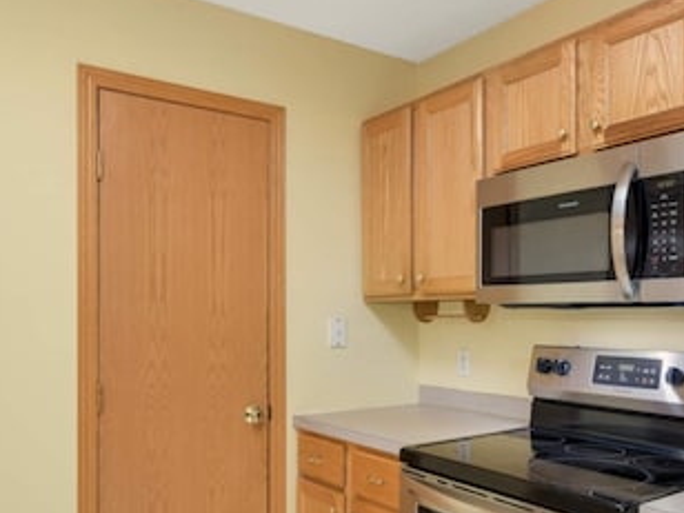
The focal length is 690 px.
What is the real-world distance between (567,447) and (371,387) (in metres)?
1.02

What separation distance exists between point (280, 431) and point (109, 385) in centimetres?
64

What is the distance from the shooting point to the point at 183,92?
249cm

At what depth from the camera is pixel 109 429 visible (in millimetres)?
2273

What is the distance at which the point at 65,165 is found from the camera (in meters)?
2.26

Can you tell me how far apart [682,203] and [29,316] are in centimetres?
186

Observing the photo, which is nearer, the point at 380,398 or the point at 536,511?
the point at 536,511

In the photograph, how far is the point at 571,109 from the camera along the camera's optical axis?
1.96 m

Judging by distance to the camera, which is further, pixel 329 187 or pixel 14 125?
pixel 329 187

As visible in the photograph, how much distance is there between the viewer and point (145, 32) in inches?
96.4

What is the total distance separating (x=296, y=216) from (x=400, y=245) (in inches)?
16.5

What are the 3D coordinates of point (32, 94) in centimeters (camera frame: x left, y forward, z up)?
(92, 223, 48)

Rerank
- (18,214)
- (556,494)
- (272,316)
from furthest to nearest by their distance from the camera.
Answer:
(272,316) → (18,214) → (556,494)

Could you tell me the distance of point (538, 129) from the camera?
2.07 metres

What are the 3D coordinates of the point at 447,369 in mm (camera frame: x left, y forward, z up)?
(-445, 2831, -476)

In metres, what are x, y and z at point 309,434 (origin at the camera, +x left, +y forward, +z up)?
(0.11, 2.55, -0.67)

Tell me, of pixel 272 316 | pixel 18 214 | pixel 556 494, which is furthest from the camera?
pixel 272 316

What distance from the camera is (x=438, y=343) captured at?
2888mm

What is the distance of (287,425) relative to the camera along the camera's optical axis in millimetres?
2595

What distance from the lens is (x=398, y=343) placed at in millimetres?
2928

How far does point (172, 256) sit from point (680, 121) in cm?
163

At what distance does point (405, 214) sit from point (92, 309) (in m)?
1.13

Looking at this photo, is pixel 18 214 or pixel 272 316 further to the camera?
pixel 272 316
